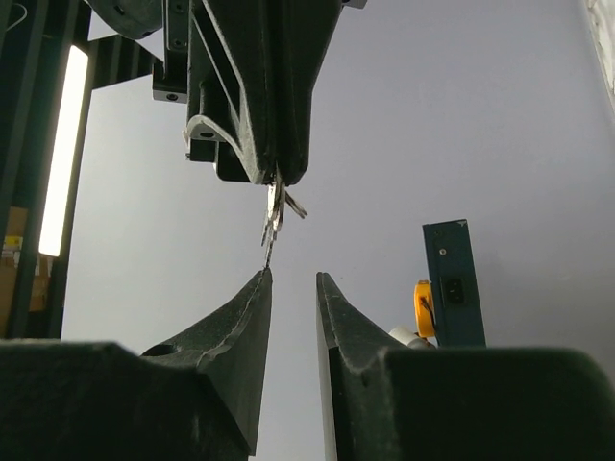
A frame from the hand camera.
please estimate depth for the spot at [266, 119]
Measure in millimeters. Roughly 108 millimeters.
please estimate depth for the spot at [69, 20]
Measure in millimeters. Roughly 2031 millimeters.
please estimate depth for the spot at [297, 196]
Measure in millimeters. Roughly 795 millimeters.
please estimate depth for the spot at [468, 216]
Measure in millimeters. Roughly 674 millimeters.
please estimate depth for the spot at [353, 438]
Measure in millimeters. Roughly 61 millimeters.
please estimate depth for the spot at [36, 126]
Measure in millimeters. Roughly 1795 millimeters.
